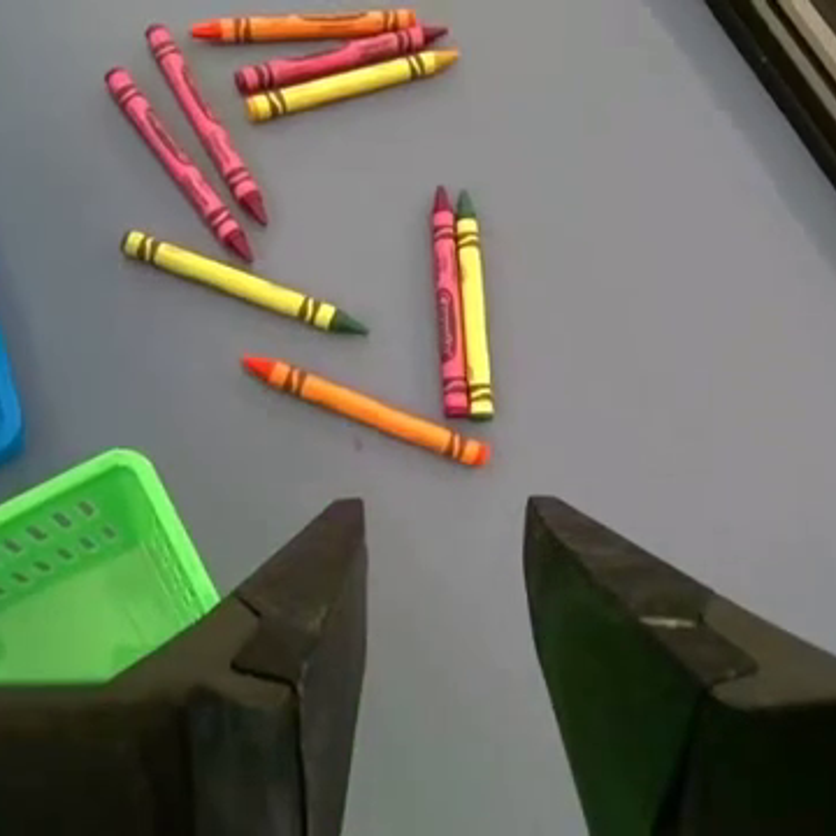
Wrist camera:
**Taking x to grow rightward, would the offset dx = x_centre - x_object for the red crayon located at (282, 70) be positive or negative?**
Positive

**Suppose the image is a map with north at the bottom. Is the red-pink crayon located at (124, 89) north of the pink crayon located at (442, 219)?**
No

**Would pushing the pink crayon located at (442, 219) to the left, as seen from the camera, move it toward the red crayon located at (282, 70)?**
Yes

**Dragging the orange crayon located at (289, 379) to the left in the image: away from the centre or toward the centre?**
Away from the centre

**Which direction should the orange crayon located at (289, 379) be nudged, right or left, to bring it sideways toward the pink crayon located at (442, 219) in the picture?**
Right

